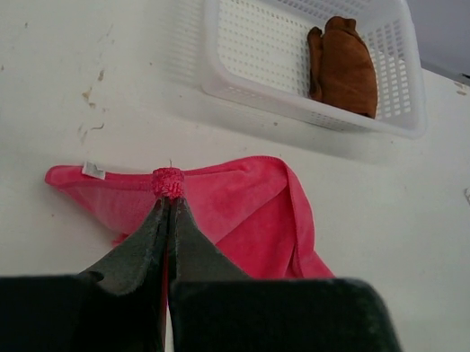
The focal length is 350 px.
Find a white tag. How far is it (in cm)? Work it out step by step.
Position in the image: (90, 168)
Endpoints: (82, 167), (105, 173)
Apparent size = √((105 − 82)² + (173 − 167)²) = 24 px
True size ≈ 2.5 cm
Depth = focal length × true size / apparent size = 350 × 2.5 / 24 = 36.5 cm
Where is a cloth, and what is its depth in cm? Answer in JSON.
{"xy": [247, 202], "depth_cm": 44.4}
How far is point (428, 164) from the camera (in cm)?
63.2
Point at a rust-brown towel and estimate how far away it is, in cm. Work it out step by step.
Position in the image: (343, 81)
Endpoints: (310, 69), (372, 66)
Apparent size = √((372 − 310)² + (69 − 66)²) = 62 px
True size ≈ 9.0 cm
Depth = focal length × true size / apparent size = 350 × 9.0 / 62 = 50.8 cm
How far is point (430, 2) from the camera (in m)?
0.585
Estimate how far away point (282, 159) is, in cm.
50.2
